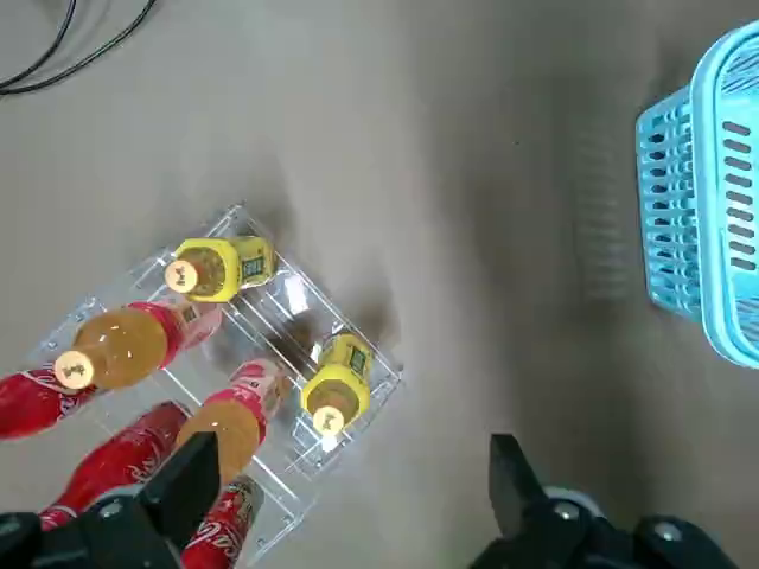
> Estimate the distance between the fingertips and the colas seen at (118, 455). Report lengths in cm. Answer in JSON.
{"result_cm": 30.9}
